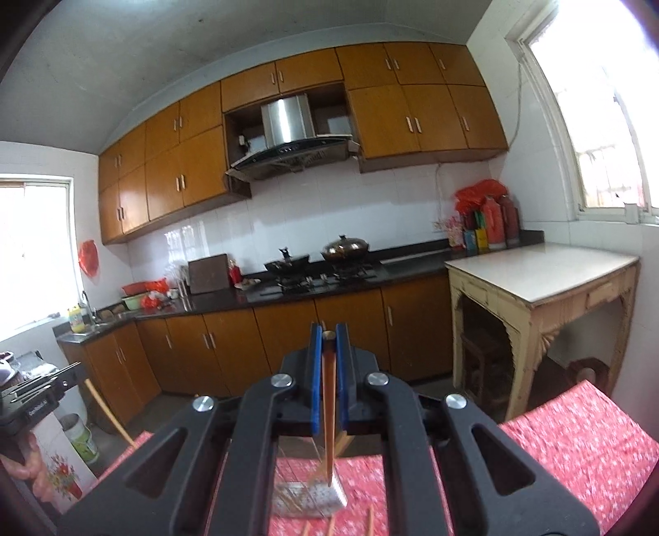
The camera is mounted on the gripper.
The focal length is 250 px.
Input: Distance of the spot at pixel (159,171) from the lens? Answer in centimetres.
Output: The depth is 153.7 cm.
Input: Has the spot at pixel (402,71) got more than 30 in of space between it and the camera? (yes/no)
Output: Yes.
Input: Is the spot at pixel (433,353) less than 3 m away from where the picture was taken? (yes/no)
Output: Yes.
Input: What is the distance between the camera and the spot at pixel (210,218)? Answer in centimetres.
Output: Estimated at 193.0 cm.
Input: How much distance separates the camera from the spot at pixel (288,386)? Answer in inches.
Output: Roughly 2.9 in from the viewpoint.
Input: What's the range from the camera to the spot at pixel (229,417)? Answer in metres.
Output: The camera is 0.064 m from the spot at pixel (229,417).
